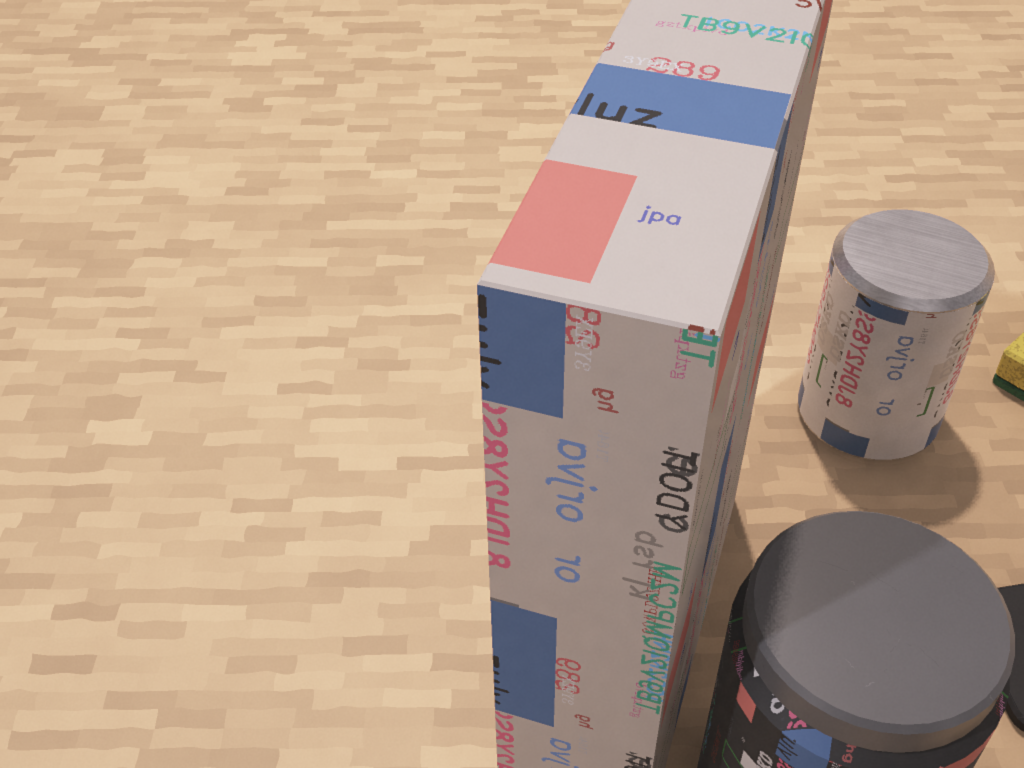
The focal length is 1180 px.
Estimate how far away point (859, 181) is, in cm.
77.5
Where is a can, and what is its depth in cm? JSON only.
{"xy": [892, 332], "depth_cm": 54.1}
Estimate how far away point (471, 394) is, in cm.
64.3
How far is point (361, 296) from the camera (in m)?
0.701
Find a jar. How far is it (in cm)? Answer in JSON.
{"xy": [860, 652], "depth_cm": 35.7}
